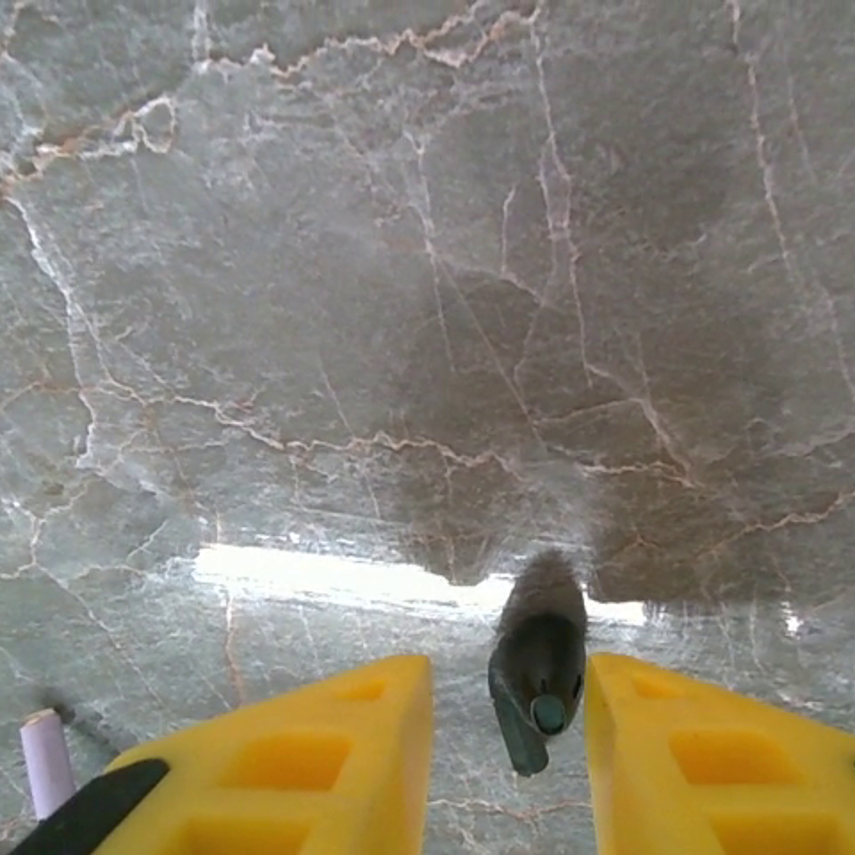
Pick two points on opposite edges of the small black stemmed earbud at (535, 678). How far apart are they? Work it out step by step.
True size ~ 3.3 cm
Opposite edges: (532, 774), (541, 553)
Size in the image = sqrt((541 - 532)**2 + (774 - 553)**2) = 221 px
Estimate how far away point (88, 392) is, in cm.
10.1
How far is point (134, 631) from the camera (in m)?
0.118
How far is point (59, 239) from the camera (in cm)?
9.3
